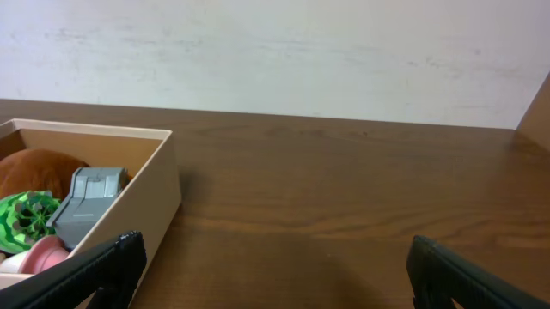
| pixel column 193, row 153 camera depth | 46.6 centimetres |
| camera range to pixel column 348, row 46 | 54.4 centimetres |
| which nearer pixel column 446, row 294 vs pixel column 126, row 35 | pixel column 446, row 294 |
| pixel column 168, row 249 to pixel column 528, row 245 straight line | 42.0 centimetres |
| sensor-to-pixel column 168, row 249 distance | 29.9 centimetres |
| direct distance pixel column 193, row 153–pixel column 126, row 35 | 28.5 centimetres |
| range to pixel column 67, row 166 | 29.8 centimetres |
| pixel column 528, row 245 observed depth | 33.2 centimetres |
